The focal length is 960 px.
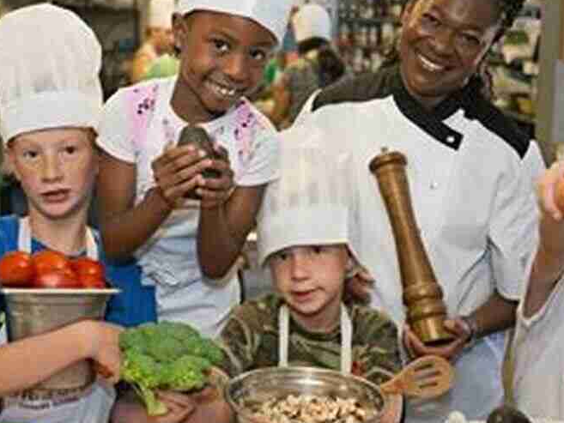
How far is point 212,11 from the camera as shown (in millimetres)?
1549

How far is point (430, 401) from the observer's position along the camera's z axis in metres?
1.75

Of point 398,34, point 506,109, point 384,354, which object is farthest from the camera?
point 506,109

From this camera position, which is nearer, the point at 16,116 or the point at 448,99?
the point at 16,116

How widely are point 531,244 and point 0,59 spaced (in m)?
1.01

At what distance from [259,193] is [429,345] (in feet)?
1.22

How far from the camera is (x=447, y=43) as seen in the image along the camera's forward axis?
1729 mm

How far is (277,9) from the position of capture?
5.18ft

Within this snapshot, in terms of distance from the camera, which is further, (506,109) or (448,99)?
(506,109)

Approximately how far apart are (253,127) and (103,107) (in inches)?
10.3

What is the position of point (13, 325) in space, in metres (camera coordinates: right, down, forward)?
(-0.39, 0.17, 1.38)

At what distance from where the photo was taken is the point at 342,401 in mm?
1349

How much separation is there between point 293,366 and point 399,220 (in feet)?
1.00

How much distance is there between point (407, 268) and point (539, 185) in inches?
10.1

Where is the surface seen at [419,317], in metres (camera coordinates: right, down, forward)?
(0.22, 0.17, 1.53)

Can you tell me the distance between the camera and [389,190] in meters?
1.62

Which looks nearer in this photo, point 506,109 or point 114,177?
point 114,177

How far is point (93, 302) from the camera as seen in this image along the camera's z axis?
1364 mm

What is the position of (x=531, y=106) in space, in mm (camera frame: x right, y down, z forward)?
(1434, -605, 5586)

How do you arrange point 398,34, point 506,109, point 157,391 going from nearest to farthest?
point 157,391 < point 398,34 < point 506,109

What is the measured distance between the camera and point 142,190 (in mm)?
1633

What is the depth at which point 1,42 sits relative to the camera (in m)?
1.57

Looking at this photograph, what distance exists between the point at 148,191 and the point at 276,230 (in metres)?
0.22
